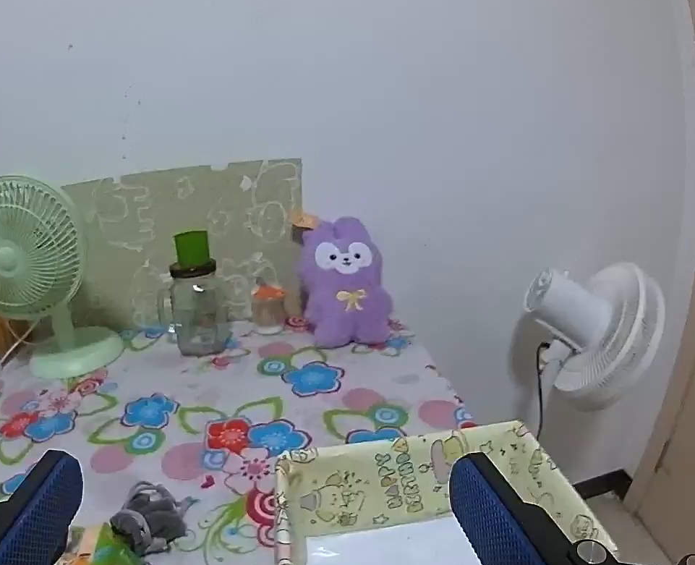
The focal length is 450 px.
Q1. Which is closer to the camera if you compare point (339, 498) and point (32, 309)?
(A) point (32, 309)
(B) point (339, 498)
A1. (B)

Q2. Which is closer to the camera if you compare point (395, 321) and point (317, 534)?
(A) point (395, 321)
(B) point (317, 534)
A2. (B)

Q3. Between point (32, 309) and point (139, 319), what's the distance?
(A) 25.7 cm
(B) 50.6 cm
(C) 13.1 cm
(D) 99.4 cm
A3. (A)

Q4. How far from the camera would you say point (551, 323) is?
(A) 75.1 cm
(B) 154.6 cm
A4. (A)

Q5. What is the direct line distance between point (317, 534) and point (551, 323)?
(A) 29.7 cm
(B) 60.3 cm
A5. (B)

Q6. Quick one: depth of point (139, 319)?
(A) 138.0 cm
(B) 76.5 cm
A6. (B)

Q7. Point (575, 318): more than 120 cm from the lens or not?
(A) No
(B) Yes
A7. (A)

